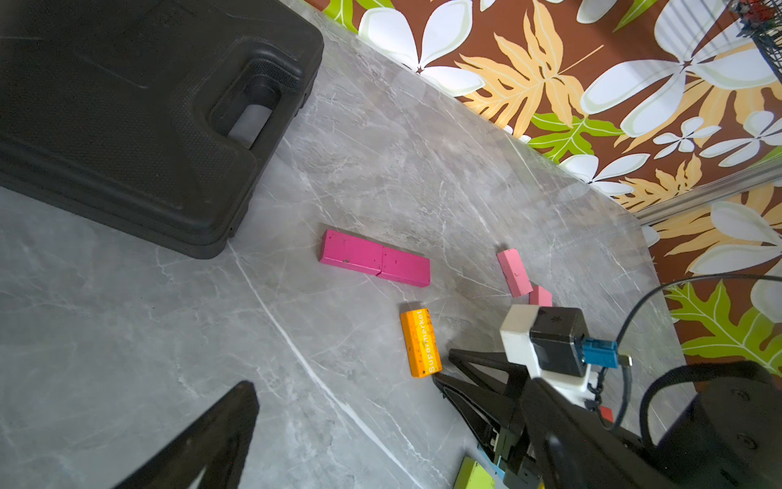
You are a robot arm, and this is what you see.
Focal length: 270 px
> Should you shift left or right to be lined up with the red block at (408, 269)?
right
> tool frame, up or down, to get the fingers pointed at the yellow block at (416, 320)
down
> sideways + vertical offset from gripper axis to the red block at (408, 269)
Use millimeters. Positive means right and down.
21, 67
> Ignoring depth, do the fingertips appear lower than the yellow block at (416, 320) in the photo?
yes
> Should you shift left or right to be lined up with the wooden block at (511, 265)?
right
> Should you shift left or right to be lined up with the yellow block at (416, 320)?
right
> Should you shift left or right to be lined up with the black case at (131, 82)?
left
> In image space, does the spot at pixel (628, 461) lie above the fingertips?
no
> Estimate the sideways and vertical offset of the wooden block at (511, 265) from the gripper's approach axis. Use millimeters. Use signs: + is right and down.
168, 110
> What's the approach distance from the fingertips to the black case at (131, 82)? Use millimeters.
133
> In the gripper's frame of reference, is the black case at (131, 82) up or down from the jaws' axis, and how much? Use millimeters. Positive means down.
-94
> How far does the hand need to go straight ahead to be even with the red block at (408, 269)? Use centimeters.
18.4
